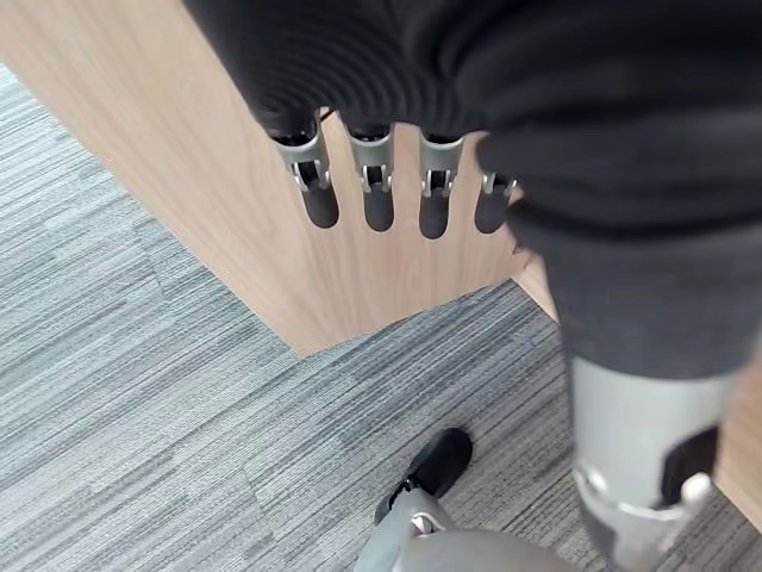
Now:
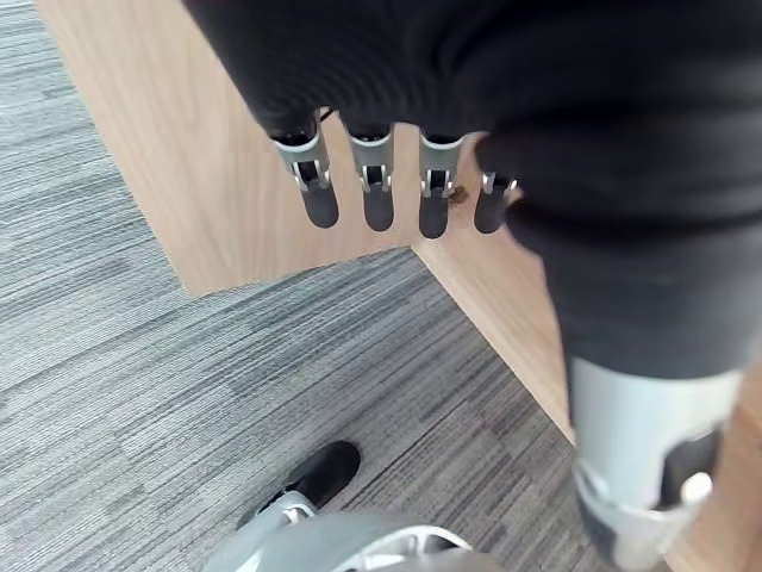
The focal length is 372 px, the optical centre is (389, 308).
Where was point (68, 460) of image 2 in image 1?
[216, 507]
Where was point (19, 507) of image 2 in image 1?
[182, 547]
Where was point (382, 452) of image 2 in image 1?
[491, 515]
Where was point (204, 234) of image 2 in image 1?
[300, 310]
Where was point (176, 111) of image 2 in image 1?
[256, 228]
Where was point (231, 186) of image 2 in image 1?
[315, 271]
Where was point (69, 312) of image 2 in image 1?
[214, 376]
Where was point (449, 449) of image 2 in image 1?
[574, 513]
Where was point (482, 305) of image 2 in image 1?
hidden
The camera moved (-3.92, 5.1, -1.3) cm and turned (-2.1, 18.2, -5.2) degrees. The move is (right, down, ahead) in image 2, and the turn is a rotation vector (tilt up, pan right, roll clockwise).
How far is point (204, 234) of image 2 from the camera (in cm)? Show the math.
Same point in image 1: (300, 310)
Lens distortion: small
Without the rotation = (300, 310) rotated by (2.1, -18.2, 5.2) degrees = (161, 280)
Parallax in y = 280 − 234 = 46 px
Pixels from centre = 280 − 308 = -28 px
Depth = (focal length × move down − pixels from centre × move ahead) / parallax = (372 × 5.1 − (-28) × (-1.3)) / 46 = (1897.2 − 36.4) / 46 = 1860.8 / 46 = 40.5 cm
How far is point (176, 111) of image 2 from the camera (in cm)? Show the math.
Same point in image 1: (256, 228)
Lens distortion: small
Without the rotation = (256, 228) rotated by (2.1, -18.2, 5.2) degrees = (108, 177)
Parallax in x = 108 − 176 = -68 px
Pixels from centre = 108 − 389 = -281 px
Depth = (focal length × move right − pixels from centre × move ahead) / parallax = (372 × (-3.92) − (-281) × (-1.3)) / (-68) = (-1458.24 − 365.3) / (-68) = -1823.54 / (-68) = 26.8 cm
